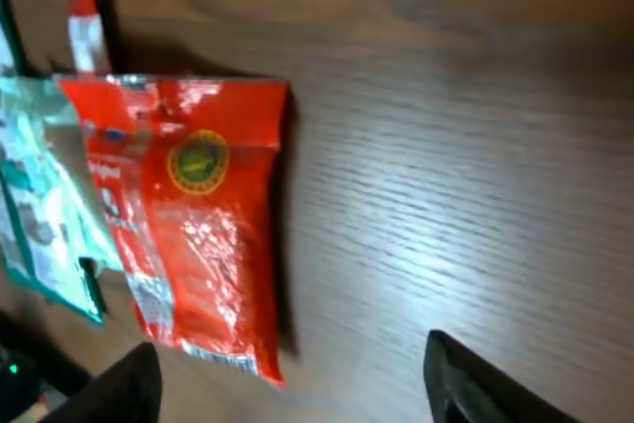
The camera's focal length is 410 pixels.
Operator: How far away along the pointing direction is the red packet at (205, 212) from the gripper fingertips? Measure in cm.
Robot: about 9.0 cm
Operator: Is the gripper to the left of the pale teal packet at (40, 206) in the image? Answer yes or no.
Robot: no
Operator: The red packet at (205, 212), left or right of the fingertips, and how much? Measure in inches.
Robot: 1.3 in to the left
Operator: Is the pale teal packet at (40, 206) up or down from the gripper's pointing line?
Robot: down
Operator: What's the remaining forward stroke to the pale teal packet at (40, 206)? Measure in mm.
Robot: about 193 mm
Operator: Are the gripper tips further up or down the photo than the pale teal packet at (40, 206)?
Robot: down
